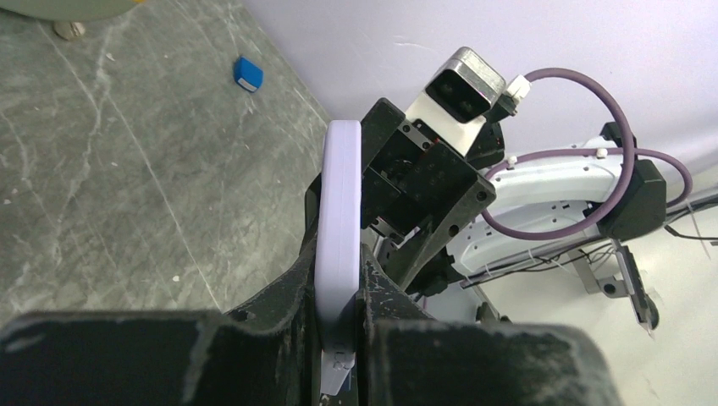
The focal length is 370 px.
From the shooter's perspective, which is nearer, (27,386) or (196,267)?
(27,386)

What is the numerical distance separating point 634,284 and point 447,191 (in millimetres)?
626

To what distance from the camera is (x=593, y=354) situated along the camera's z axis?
1.35 inches

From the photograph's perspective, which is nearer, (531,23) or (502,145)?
(502,145)

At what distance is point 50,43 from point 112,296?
0.266 metres

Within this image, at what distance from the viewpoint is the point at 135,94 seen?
1.372 feet

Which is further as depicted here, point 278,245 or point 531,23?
point 531,23

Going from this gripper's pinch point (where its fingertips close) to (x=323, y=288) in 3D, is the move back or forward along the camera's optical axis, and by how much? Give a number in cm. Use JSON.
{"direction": "back", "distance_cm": 5.4}

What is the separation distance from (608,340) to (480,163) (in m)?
1.186

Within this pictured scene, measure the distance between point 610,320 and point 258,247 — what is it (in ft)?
3.887

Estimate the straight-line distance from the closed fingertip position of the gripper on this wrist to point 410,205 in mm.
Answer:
163

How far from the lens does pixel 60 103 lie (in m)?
0.349

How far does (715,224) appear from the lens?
0.739 m

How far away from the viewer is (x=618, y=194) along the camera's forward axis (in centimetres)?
37.4

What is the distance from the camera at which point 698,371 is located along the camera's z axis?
1.154 metres

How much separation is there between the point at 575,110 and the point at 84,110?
0.768 meters

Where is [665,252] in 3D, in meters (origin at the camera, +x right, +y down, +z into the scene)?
(0.825, 0.126, 0.968)

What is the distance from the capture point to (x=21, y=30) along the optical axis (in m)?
0.348

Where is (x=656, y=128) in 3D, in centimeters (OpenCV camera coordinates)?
(56.9, -14.5, 68.8)

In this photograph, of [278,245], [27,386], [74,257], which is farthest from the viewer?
[278,245]

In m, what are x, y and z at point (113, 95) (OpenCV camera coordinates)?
(-0.268, -0.120, 0.395)

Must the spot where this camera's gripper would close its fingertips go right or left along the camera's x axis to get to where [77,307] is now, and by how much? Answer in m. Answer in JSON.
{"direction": "left", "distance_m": 0.221}

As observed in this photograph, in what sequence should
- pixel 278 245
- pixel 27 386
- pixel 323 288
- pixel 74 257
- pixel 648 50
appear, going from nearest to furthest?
pixel 27 386 → pixel 323 288 → pixel 74 257 → pixel 278 245 → pixel 648 50

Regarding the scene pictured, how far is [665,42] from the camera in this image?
610 millimetres

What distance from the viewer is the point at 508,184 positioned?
39.8 centimetres

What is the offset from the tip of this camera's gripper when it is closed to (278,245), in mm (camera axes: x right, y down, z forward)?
(-102, 37, 344)

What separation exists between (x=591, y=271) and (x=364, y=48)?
0.733 metres
